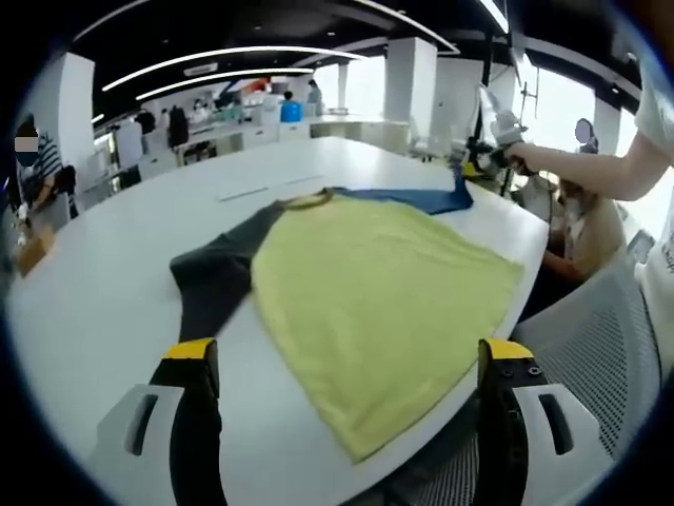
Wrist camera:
the camera and the garment near x=368, y=305 less than 10 centimetres apart?
Options: Yes | No
No
Between the surface at x=185, y=174 and the garment near x=368, y=305, what's the distance?
Options: 43 centimetres | 21 centimetres | 87 centimetres | 10 centimetres
87 centimetres
distance from the shirt near x=379, y=285 to the surface at x=303, y=266?
Options: 21 centimetres | 82 centimetres | 11 centimetres | 41 centimetres
11 centimetres
How far is the surface at x=165, y=298 located from the surface at x=367, y=228?
Options: 58 centimetres | 34 centimetres
34 centimetres
What's the 3D distance the surface at x=204, y=139 to the surface at x=404, y=73?
Options: 221 centimetres | 138 centimetres | 355 centimetres
355 centimetres
Does the shirt near x=379, y=285 lie beyond 10 centimetres of the camera?
Options: Yes | No
Yes
what depth is the surface at x=204, y=139 at
Options: 174 centimetres | 98 centimetres
174 centimetres
Estimate depth: the surface at x=185, y=174.
Options: 69 centimetres | 34 centimetres
69 centimetres
